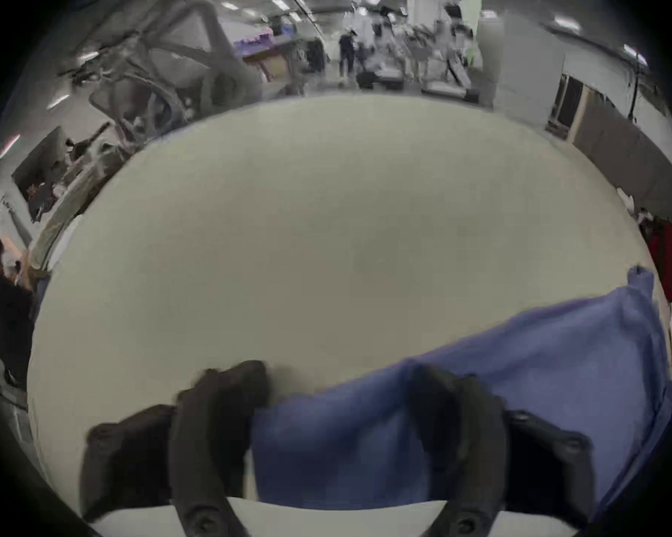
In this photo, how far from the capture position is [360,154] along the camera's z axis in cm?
24.0

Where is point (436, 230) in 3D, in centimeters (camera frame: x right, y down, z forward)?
(8.2, -3.2, 16.1)

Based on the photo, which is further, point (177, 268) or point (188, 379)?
point (177, 268)

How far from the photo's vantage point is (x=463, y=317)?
118 mm

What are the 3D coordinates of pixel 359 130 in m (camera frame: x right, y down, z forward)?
(0.036, -0.221, 0.293)

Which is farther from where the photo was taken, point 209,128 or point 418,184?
point 209,128

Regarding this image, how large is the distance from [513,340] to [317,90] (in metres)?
4.084

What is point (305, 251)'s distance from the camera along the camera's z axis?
156mm

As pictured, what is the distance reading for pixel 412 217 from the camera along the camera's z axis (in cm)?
17.0

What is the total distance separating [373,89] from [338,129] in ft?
10.786

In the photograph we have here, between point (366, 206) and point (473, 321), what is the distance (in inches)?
5.00

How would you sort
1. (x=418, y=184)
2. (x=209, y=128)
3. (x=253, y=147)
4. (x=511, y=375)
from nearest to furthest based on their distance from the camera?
(x=511, y=375), (x=418, y=184), (x=253, y=147), (x=209, y=128)

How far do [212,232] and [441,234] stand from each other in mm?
205

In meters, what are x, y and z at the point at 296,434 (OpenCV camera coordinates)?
(-0.019, 0.080, 0.080)

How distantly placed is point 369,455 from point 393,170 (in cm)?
25.0

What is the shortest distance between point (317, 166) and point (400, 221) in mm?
125

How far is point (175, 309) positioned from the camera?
0.441 ft

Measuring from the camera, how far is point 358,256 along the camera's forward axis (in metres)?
0.150

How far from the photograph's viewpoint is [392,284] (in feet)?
0.444

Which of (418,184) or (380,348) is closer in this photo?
(380,348)

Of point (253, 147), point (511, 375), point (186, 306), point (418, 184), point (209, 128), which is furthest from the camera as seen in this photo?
point (209, 128)

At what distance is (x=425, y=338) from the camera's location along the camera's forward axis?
0.113 metres

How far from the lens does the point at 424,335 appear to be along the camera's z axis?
0.374ft
